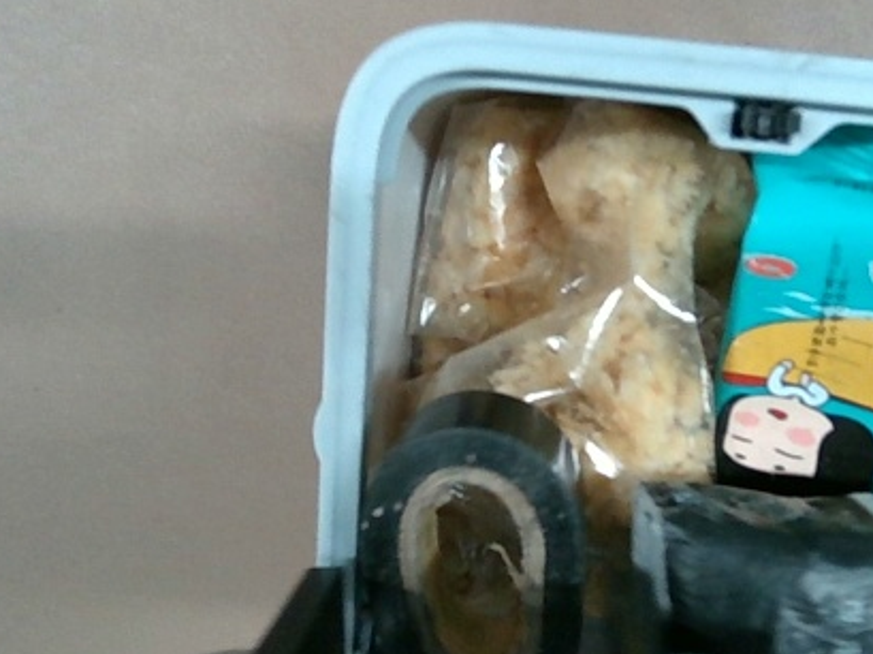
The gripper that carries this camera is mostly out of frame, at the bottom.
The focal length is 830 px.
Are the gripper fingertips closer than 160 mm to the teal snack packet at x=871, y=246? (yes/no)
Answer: yes
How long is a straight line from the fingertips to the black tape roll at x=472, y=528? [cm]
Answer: 3.1 cm
